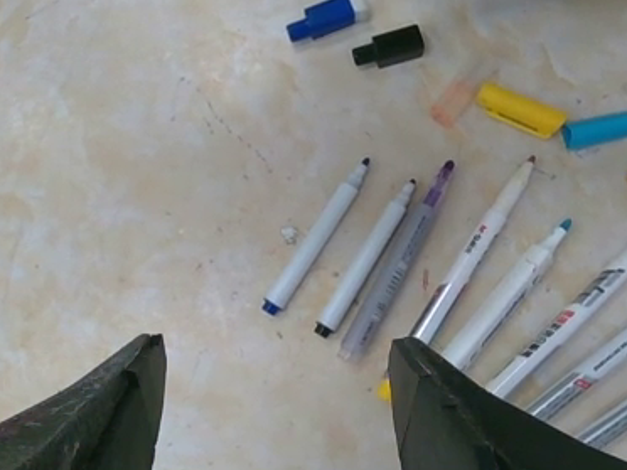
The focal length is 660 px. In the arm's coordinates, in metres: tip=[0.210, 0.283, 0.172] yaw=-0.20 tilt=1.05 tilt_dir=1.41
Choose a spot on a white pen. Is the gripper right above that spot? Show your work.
White pen: at (287, 285)
Spot straight below the gripper: (305, 361)
Error right in the image ≈ -0.008 m
Error up in the image ≈ 0.034 m
Image right, in the arm's axes = (cos(yaw), sin(yaw)) = (cos(-0.20), sin(-0.20)) = (0.980, -0.199)
Image up, in the arm's axes = (-sin(yaw), cos(yaw)) = (0.199, 0.980)
Move = error right × image right + error up × image up = -0.008 × (0.980, -0.199) + 0.034 × (0.199, 0.980) = (-0.001, 0.035) m
Goal = tip + move = (0.210, 0.283) + (-0.001, 0.035) = (0.209, 0.318) m
Distance to move = √((-0.001)² + 0.035²) = 0.035 m
Lined up (within 0.02 m)? 0.035 ≥ 0.02, so no
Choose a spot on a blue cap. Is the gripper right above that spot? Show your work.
Blue cap: at (597, 130)
Spot straight below the gripper: (305, 361)
Error right in the image ≈ 0.136 m
Error up in the image ≈ 0.105 m
Image right, in the arm's axes = (cos(yaw), sin(yaw)) = (cos(-0.20), sin(-0.20)) = (0.980, -0.199)
Image up, in the arm's axes = (-sin(yaw), cos(yaw)) = (0.199, 0.980)
Move = error right × image right + error up × image up = 0.136 × (0.980, -0.199) + 0.105 × (0.199, 0.980) = (0.154, 0.076) m
Goal = tip + move = (0.210, 0.283) + (0.154, 0.076) = (0.364, 0.359) m
Distance to move = √(0.154² + 0.076²) = 0.172 m
Lined up (within 0.02 m)? 0.172 ≥ 0.02, so no
